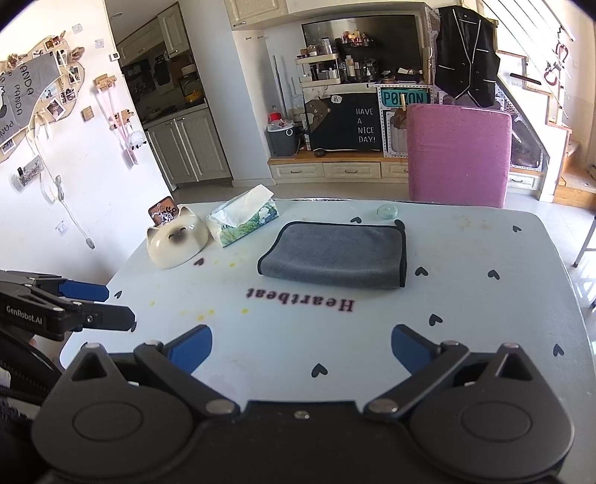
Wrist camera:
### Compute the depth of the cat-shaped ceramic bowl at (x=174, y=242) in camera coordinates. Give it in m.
0.639 metres.

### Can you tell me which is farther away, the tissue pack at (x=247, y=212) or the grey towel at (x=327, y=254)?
The tissue pack is further away.

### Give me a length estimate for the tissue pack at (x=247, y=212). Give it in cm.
Approximately 17.9 centimetres.

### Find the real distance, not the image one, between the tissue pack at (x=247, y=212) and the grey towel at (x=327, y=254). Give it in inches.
It's about 9.6 inches.

